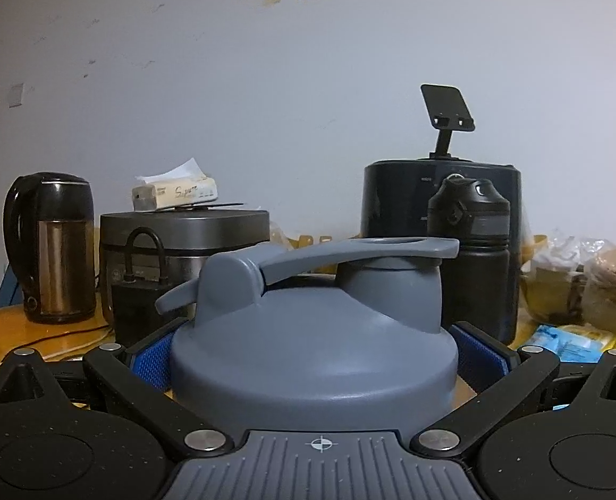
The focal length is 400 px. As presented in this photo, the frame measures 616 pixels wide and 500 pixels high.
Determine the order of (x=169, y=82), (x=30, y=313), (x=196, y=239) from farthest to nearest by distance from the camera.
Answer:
(x=169, y=82)
(x=30, y=313)
(x=196, y=239)

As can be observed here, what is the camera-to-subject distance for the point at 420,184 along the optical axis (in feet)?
1.75

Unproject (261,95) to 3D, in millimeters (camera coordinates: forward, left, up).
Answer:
(1011, 129, 416)

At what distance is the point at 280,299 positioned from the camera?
0.10 m

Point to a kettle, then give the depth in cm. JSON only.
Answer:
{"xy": [50, 246], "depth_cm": 60.2}

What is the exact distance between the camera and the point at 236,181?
1.05m

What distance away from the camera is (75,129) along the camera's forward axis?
3.696ft

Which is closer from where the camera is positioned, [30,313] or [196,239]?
[196,239]

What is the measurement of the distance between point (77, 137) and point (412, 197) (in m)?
1.13

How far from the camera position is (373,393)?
0.09 metres

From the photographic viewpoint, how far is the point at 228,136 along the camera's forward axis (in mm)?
1038

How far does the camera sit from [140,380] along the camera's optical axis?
0.08 m

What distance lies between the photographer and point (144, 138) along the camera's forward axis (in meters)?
1.08

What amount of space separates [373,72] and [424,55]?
14.7 centimetres

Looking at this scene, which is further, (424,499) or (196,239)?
(196,239)

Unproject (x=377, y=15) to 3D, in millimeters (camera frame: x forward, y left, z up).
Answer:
(932, -185, 638)

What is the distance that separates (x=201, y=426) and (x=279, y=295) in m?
0.04

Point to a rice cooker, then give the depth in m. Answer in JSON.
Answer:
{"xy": [196, 241], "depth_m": 0.526}

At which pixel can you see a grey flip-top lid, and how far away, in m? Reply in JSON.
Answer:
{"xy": [313, 352], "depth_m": 0.092}

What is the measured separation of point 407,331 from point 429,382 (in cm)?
1.5
